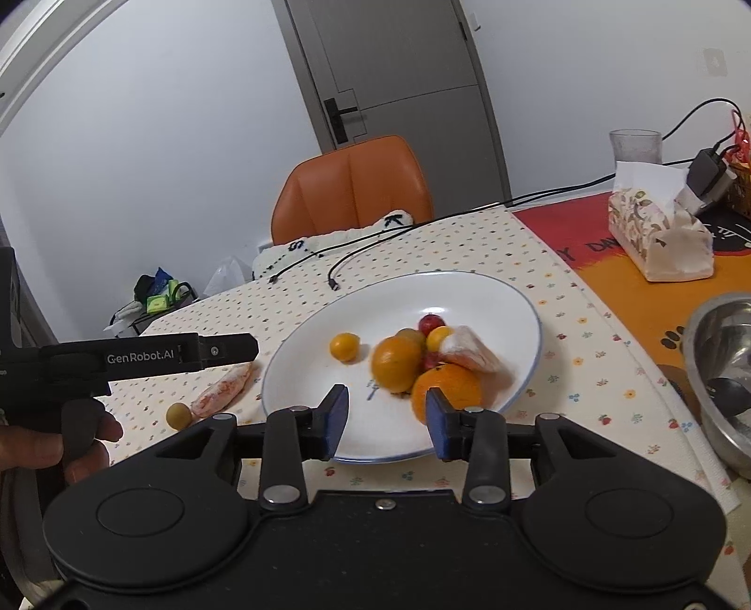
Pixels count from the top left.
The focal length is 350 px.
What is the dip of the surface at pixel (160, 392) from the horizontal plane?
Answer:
roughly 0 deg
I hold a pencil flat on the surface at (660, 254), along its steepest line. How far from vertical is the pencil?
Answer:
roughly 8 deg
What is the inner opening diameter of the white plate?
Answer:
roughly 7.6 in
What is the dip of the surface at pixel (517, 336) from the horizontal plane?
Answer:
roughly 43 deg
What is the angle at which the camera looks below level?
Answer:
roughly 28 deg
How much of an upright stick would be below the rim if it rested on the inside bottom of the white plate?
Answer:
roughly 1.3 in
